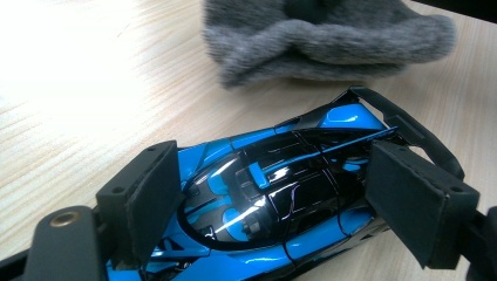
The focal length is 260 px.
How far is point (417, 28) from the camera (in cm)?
15.7
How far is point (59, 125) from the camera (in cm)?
14.9
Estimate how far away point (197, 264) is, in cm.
8.6
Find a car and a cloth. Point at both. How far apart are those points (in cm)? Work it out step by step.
Car: at (264, 199), depth ~ 9.7 cm
Cloth: at (328, 40), depth ~ 14.5 cm
Offset in the image plane ~ 8.9 cm
Depth offset = 14.5 - 9.7 = 4.8 cm
Distance = sqrt(offset in the image plane**2 + depth offset**2) = sqrt(8.9**2 + 4.8**2) = 10.1 cm
